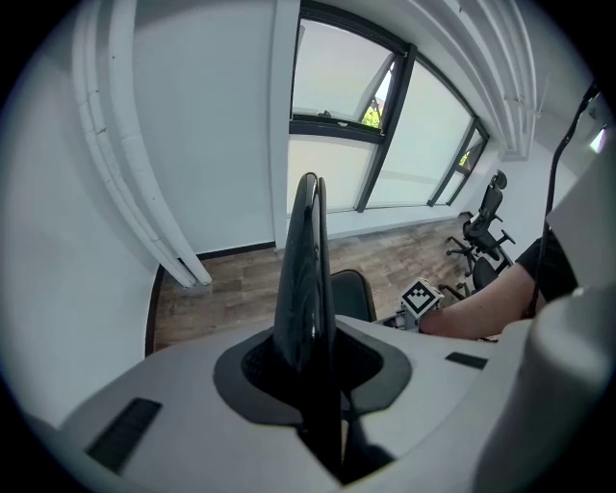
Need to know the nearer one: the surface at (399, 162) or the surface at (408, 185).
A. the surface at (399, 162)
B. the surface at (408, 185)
A
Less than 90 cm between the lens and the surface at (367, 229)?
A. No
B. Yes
A
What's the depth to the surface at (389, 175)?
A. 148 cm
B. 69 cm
A
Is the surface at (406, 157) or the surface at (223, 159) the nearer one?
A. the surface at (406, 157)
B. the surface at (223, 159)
B
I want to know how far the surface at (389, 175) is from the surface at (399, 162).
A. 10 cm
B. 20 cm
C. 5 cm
B
